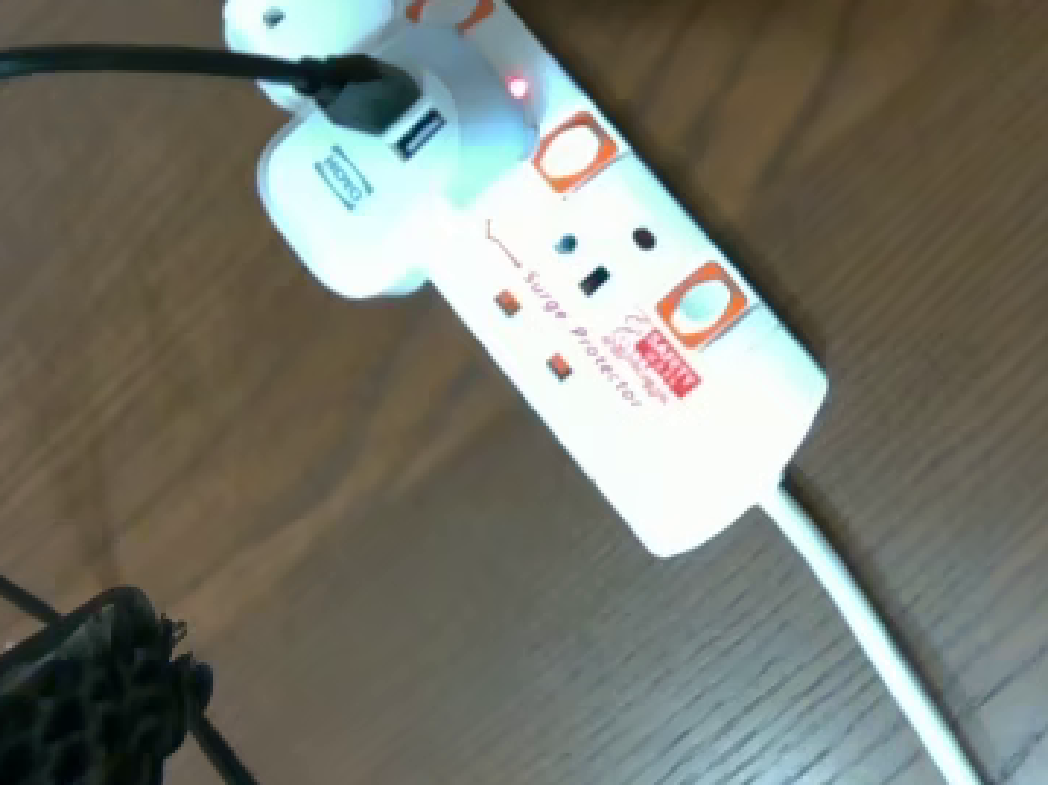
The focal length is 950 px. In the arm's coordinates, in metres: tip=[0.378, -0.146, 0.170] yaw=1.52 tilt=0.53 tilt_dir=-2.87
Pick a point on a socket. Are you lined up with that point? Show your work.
Socket: at (559, 272)
Where the gripper would land: (721, 465)
Gap right in the image ≈ -0.044 m
Gap up in the image ≈ 0.052 m
Image right, in the arm's axes = (cos(yaw), sin(yaw)) = (cos(1.52), sin(1.52)) = (0.051, 0.999)
Image up, in the arm's axes = (-sin(yaw), cos(yaw)) = (-0.999, 0.051)
Move = gap right * image right + gap up * image up = -0.044 * (0.051, 0.999) + 0.052 * (-0.999, 0.051) = (-0.054, -0.041) m
Target = tip + move = (0.378, -0.146) + (-0.054, -0.041) = (0.324, -0.187) m
Length of the move = sqrt((-0.054)^2 + (-0.041)^2) = 0.068 m
Lined up (within 0.02 m)? 0.068 >= 0.02, so no
